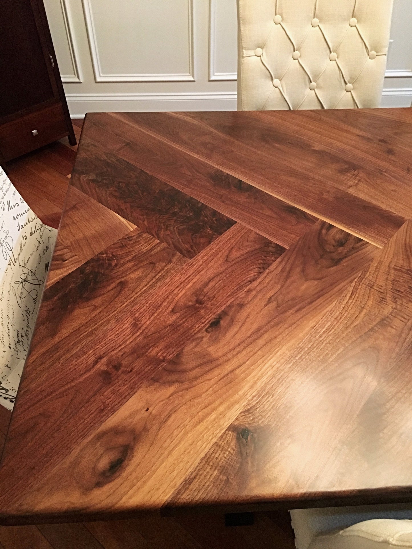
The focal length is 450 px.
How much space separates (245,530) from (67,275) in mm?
820

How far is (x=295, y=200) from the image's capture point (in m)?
0.95

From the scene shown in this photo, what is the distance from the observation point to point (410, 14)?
7.25 feet

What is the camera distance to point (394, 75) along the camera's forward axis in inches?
96.6

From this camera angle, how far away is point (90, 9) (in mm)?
2160

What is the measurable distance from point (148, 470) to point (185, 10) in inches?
87.7

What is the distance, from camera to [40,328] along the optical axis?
0.71 m

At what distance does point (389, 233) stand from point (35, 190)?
1.73 metres

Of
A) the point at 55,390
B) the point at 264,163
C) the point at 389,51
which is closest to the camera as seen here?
the point at 55,390

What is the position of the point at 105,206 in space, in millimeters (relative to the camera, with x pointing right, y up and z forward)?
(-213, 144, 941)

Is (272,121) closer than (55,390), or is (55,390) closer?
(55,390)

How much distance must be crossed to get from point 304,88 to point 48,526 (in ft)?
4.64

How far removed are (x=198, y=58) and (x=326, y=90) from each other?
3.99 feet

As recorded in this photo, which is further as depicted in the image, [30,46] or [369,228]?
[30,46]

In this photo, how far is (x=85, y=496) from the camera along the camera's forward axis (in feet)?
1.76

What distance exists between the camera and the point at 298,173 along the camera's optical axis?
101cm

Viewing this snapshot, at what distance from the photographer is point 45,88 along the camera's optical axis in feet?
6.85

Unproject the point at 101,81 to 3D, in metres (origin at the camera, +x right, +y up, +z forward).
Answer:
(-0.56, 1.04, 2.39)

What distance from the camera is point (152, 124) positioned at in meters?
1.16

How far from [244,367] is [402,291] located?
0.32 meters

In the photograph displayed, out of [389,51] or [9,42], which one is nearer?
[9,42]

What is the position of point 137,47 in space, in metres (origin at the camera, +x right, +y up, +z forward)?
(-0.35, 1.17, 2.29)

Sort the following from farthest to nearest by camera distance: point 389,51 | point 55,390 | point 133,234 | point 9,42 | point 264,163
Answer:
point 389,51 → point 9,42 → point 264,163 → point 133,234 → point 55,390
